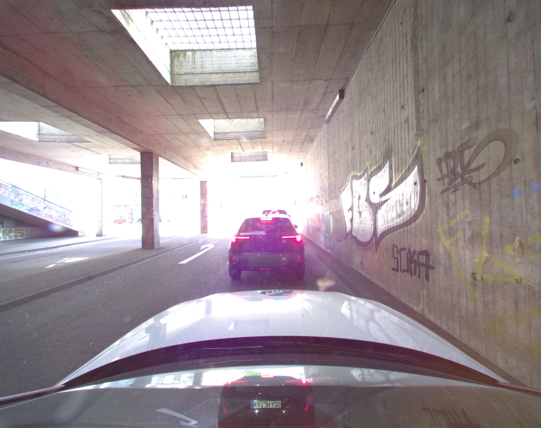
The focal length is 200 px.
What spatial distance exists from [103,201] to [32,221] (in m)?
3.93

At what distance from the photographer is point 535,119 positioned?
1573 millimetres

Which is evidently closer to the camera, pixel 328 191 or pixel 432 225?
pixel 432 225

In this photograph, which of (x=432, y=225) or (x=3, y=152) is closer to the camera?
(x=432, y=225)

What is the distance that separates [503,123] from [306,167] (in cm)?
1047

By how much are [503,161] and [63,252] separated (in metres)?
13.9

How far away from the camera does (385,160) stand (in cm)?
363

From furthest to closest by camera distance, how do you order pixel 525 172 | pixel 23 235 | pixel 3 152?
pixel 23 235
pixel 3 152
pixel 525 172

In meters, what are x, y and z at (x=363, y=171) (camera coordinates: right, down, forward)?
(2.00, -0.92, 4.56)

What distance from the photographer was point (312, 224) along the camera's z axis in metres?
10.7

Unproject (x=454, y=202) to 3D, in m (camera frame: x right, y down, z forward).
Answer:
(2.04, -0.11, 2.30)

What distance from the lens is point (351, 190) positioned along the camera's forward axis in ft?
17.3

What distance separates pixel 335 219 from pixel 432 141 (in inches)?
167

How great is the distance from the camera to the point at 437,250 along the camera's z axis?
8.37 feet

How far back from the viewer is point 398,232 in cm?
332

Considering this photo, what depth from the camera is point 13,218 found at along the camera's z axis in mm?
12952

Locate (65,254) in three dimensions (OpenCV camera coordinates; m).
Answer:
(-8.75, 1.73, 8.49)

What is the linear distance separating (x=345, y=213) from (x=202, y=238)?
962cm

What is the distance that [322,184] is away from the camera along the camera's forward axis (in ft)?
26.9

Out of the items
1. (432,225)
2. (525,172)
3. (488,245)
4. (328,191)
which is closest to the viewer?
(525,172)

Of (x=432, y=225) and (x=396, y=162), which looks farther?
(x=396, y=162)

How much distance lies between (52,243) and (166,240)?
654cm

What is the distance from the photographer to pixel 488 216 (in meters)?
1.93
